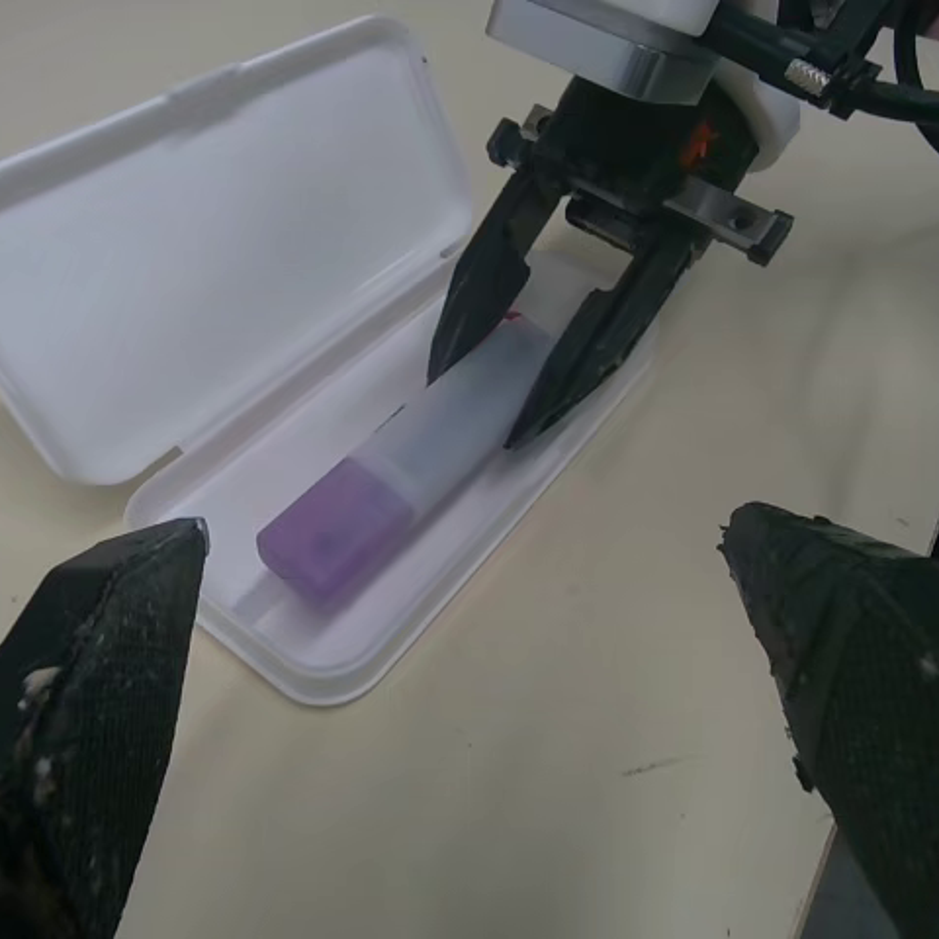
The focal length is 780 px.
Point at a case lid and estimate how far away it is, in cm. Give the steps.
Position in the image: (145, 272)
Edge pixels: (144, 104), (267, 398)
Span in the image = sqrt((267 - 144)**2 + (398 - 104)**2) = 319 px
True span ~ 9.1 cm
Distance from the camera = focal length * true span / span in the image = 780 * 9.1 / 319 = 22.3 cm
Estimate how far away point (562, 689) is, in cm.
20.4
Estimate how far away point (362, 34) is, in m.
0.27
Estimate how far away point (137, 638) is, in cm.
7.7
